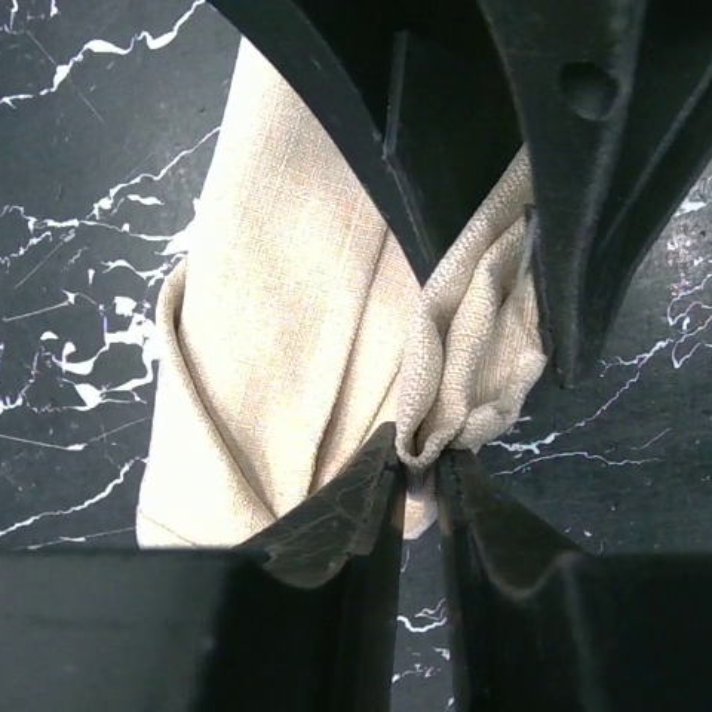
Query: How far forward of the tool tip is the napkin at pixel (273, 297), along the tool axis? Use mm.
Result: 54 millimeters.
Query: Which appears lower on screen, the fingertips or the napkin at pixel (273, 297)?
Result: In the photo, the fingertips appear lower than the napkin at pixel (273, 297).
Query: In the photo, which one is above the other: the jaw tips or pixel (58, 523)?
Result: In the photo, the jaw tips are above pixel (58, 523).
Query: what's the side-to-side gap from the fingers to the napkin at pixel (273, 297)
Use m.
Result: 0.043 meters left, more or less.
